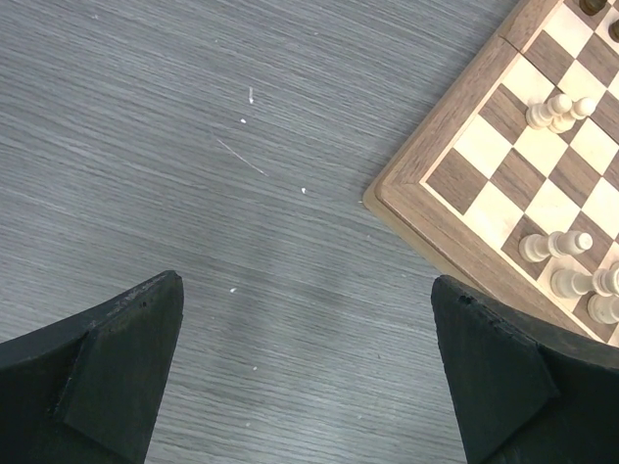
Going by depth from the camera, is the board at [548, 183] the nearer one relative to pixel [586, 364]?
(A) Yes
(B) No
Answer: (B) No
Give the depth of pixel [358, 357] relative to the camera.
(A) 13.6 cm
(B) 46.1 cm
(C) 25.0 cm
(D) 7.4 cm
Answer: (C) 25.0 cm
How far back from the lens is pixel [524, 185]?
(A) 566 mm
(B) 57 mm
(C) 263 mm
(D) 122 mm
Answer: (C) 263 mm
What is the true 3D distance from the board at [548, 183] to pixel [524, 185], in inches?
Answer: 0.7 in
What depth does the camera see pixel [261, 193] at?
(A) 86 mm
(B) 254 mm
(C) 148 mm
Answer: (B) 254 mm
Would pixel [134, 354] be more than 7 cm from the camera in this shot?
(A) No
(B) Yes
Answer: (B) Yes
